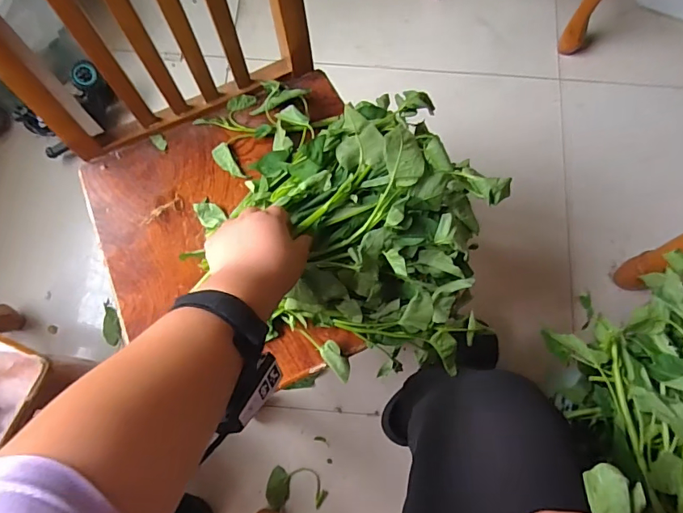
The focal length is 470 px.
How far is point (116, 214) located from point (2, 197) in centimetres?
64.6

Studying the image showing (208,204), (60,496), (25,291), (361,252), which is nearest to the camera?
(60,496)

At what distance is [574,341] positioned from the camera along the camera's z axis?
655 millimetres

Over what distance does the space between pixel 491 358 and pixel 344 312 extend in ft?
1.658

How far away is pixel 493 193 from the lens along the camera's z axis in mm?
544

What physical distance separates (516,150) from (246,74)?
0.741 m

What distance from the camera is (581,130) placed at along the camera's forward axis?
42.94 inches

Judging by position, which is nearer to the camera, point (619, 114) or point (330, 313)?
point (330, 313)

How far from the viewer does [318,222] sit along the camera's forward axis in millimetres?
532

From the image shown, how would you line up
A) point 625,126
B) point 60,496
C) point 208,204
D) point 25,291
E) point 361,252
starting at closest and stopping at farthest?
point 60,496, point 361,252, point 208,204, point 25,291, point 625,126

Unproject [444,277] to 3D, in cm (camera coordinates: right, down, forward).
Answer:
(12.0, 2.5, 54.8)

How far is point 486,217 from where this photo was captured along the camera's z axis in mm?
1080

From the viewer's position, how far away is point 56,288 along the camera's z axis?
98.6cm

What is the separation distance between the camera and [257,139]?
61.4cm

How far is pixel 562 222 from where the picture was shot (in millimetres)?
1036

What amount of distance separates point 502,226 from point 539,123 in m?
0.276

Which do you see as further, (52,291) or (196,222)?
(52,291)

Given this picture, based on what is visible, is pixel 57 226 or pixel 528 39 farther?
pixel 528 39

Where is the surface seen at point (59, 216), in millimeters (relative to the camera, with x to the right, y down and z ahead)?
(-617, -87, 1016)

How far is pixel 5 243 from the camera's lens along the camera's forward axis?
3.293 feet

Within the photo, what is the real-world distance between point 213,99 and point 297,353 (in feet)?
1.152

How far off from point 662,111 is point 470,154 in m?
0.421

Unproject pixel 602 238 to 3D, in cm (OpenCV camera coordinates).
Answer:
(58.9, -4.1, 105.9)
